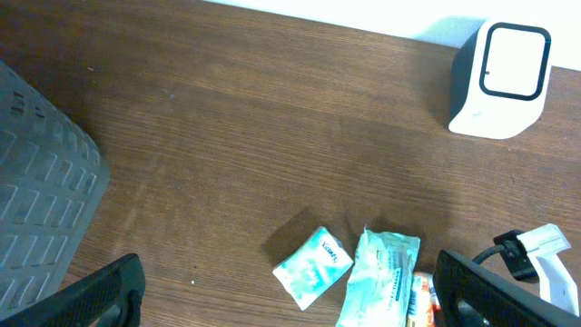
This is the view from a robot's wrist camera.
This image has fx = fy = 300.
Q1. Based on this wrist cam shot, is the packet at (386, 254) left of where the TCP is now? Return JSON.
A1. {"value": false}

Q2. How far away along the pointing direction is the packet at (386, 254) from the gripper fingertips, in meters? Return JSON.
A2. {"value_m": 0.169}

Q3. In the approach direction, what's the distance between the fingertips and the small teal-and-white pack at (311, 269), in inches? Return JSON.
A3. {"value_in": 6.4}

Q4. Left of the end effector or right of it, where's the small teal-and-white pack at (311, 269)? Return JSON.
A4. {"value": "right"}

